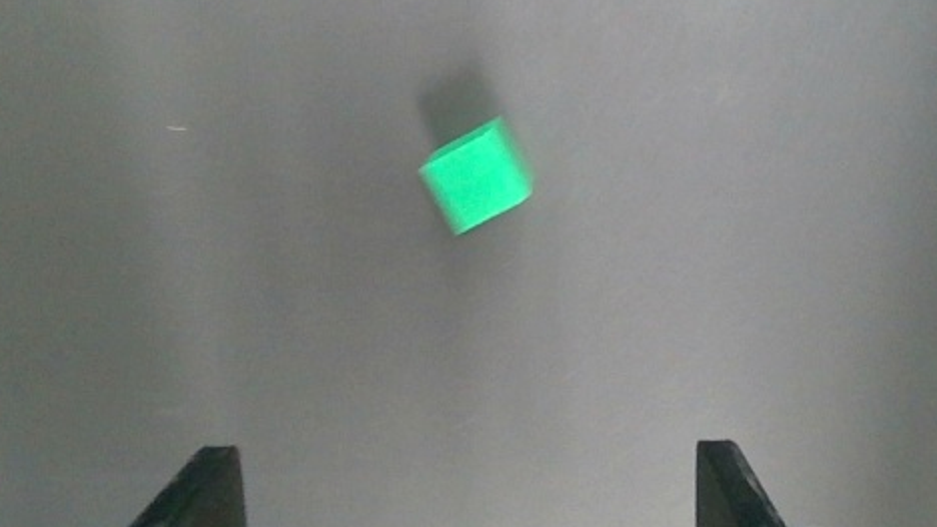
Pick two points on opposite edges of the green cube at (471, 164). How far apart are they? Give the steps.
True size: about 3.9 cm
Edge pixels: (457, 138), (498, 214)
Size in the image = sqrt((498 - 457)^2 + (214 - 138)^2) = 86 px
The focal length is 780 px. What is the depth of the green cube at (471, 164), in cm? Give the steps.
Depth = focal length * true size / size in the image = 780 * 3.9 / 86 = 35.4 cm
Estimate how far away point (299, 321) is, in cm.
40.7
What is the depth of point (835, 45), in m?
0.360
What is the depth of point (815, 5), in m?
0.356
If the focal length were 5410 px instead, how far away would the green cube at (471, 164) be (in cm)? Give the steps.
Depth = focal length * true size / size in the image = 5410 * 3.9 / 86 = 245.3 cm
